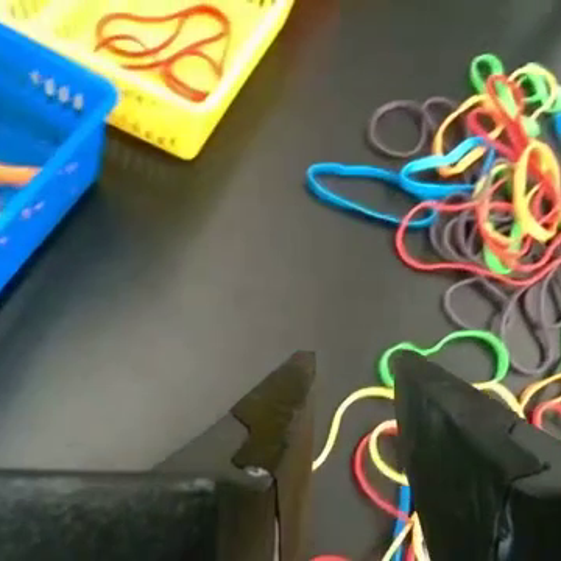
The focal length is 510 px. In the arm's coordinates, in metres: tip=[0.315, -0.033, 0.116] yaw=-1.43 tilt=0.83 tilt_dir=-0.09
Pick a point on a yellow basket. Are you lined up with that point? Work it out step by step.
Yellow basket: pixel (181, 45)
Spot straight below the gripper: (248, 450)
Offset right in the image ≈ -0.052 m
Offset up in the image ≈ 0.219 m
Image right, in the arm's axes = (cos(yaw), sin(yaw)) = (cos(-1.43), sin(-1.43)) = (0.140, -0.990)
Image up, in the arm's axes = (-sin(yaw), cos(yaw)) = (0.990, 0.140)
Move = offset right × image right + offset up × image up = -0.052 × (0.140, -0.990) + 0.219 × (0.990, 0.140) = (0.210, 0.082) m
New position = tip + move = (0.315, -0.033) + (0.210, 0.082) = (0.525, 0.049) m
Length of the move = √(0.210² + 0.082²) = 0.225 m
Lined up (within 0.02 m)? 0.225 ≥ 0.02, so no
